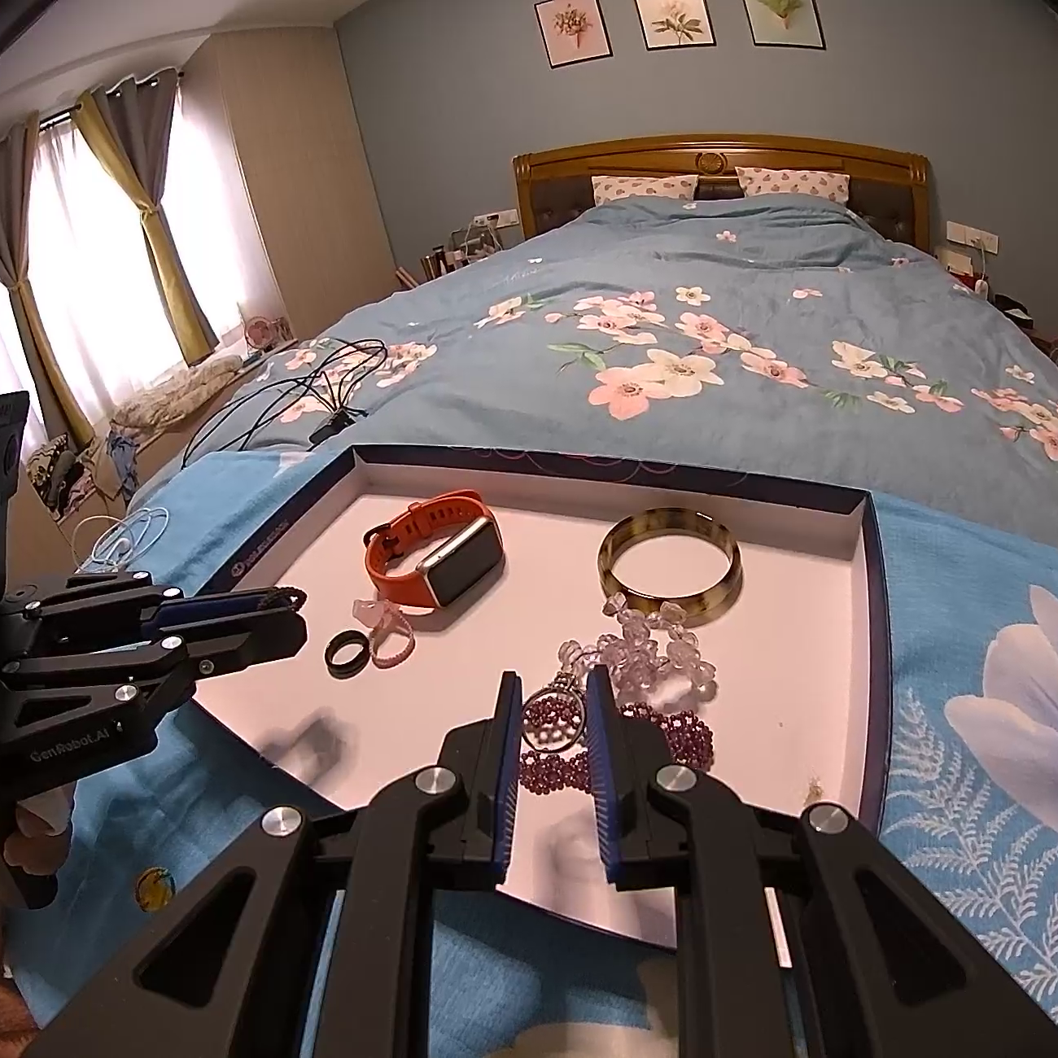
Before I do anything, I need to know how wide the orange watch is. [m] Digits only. 0.062
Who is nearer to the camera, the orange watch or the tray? tray
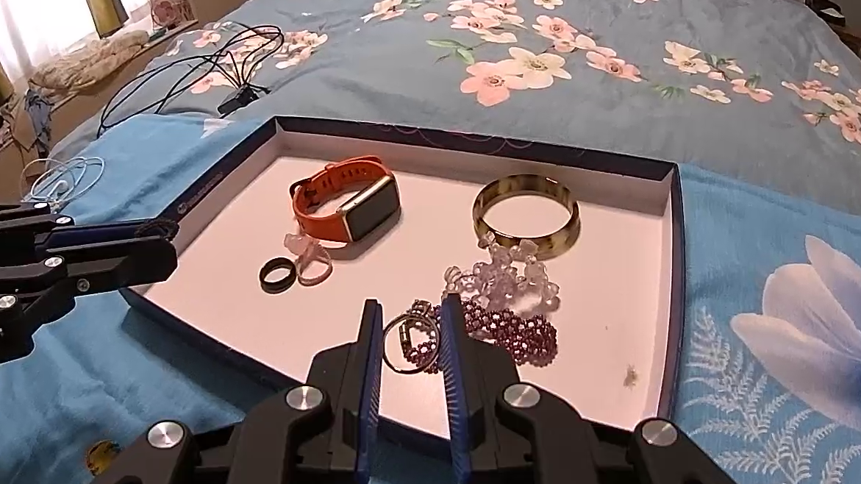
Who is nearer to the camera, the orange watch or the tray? tray
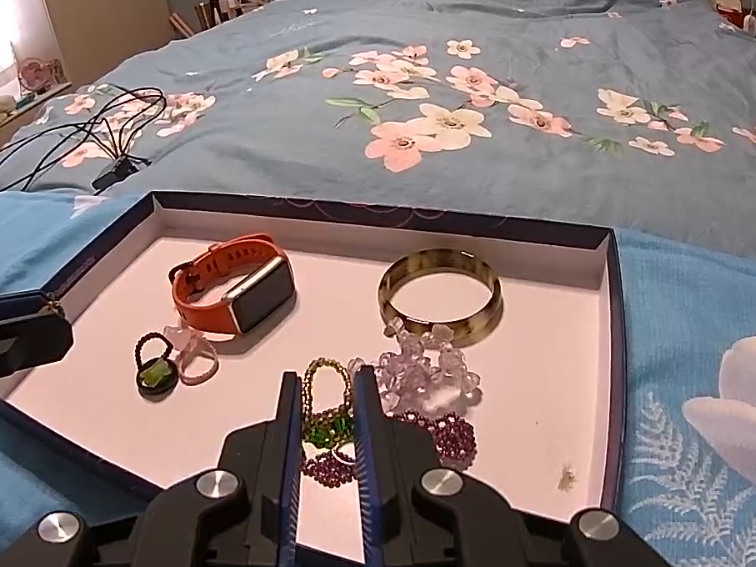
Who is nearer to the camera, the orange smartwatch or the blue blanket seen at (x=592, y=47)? orange smartwatch
